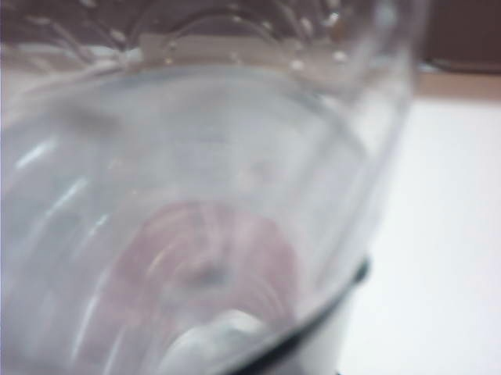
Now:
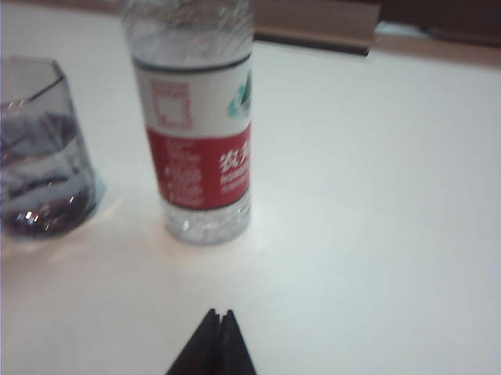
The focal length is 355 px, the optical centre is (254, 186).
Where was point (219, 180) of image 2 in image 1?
out of view
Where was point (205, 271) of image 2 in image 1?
out of view
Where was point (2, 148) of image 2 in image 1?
out of view
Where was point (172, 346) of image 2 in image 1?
out of view
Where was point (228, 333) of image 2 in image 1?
on the gripper
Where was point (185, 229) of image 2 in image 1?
out of view
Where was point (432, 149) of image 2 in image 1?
out of view
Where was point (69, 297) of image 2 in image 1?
out of view
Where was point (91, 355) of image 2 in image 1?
out of view
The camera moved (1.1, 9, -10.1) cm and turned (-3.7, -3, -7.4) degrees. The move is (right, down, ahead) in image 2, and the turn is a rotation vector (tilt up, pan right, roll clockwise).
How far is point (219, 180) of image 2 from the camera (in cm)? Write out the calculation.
Same point in image 1: out of view, so can't triangulate
Depth ≈ 20.6 cm
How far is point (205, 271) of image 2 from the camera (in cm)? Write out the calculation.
Same point in image 1: out of view, so can't triangulate
Depth ≈ 22.6 cm
